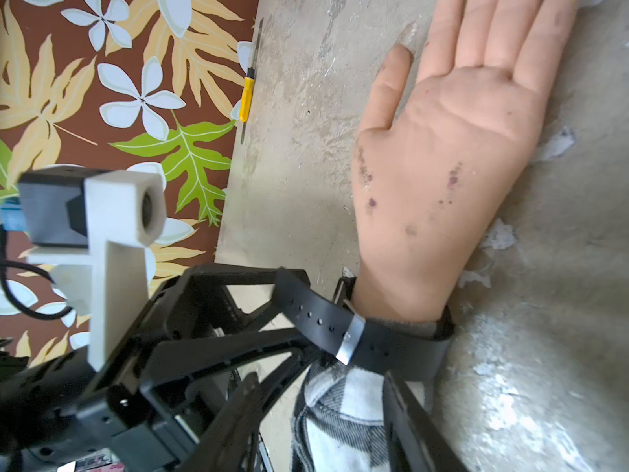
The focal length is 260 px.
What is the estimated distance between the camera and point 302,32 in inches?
13.66

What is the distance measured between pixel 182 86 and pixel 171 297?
0.557m

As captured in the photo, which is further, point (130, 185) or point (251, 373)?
point (130, 185)

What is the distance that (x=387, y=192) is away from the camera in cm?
12.8

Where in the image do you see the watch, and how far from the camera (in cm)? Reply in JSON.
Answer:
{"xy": [392, 347], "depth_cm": 11.4}

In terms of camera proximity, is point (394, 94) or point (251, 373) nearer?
point (251, 373)

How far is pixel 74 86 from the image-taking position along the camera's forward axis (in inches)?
19.19

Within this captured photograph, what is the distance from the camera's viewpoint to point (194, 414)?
4.94 inches

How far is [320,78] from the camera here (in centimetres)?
29.2

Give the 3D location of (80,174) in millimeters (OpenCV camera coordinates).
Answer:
(-106, -26, 121)

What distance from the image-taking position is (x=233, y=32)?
23.35 inches

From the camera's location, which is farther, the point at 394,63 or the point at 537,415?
the point at 394,63

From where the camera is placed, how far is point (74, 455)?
14.4 cm

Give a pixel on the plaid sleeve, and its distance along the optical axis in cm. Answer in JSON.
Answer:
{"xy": [344, 413], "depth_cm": 12.3}

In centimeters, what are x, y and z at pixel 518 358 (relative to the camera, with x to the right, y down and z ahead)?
(8.9, 5.0, 11.5)

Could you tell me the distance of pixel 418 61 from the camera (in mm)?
179

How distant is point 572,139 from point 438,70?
0.066m

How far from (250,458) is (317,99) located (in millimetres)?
293

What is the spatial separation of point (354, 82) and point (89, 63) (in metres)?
0.540
